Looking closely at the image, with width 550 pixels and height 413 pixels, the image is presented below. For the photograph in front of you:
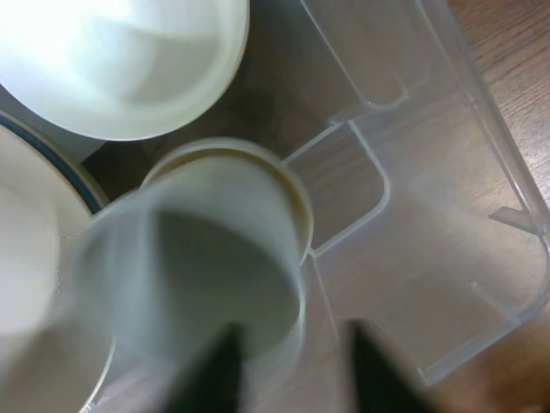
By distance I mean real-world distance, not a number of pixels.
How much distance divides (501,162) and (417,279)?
0.354 feet

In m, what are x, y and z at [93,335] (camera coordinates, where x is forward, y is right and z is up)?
(0.217, -0.103, -0.073)

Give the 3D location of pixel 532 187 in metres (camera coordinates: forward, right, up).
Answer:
(0.271, 0.198, 0.015)

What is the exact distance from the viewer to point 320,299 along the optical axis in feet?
0.93

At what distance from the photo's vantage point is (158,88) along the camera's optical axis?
0.21 m

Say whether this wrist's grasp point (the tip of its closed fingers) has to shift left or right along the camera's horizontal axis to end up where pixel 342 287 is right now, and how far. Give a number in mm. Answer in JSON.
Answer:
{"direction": "right", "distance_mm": 46}

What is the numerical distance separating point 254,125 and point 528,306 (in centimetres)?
27.2

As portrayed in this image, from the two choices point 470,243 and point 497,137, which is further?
point 470,243

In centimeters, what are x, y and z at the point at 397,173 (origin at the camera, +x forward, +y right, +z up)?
(26.1, 8.8, 2.3)

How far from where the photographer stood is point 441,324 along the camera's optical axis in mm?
297

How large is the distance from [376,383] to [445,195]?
0.24 metres

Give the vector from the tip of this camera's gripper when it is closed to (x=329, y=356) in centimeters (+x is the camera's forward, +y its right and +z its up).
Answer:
(20.2, 3.9, -8.7)

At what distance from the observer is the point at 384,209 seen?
0.878 ft

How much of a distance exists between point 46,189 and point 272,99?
0.14m

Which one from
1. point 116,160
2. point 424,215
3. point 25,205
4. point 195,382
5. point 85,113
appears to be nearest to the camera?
point 195,382

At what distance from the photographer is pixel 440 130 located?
25.5 centimetres

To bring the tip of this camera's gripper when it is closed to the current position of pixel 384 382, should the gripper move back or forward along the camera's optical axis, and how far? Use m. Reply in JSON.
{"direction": "back", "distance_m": 0.034}

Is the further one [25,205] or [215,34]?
[25,205]

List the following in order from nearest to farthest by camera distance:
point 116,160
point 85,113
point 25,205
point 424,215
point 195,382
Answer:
point 195,382 → point 85,113 → point 25,205 → point 116,160 → point 424,215

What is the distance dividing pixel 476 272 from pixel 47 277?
305 mm

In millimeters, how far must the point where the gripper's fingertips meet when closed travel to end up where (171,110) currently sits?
145

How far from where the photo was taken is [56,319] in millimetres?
238

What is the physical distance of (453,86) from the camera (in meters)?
0.25

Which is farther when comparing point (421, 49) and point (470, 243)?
point (470, 243)

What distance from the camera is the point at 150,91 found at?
21.1cm

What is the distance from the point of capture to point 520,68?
0.810 ft

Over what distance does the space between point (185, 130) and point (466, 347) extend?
0.936ft
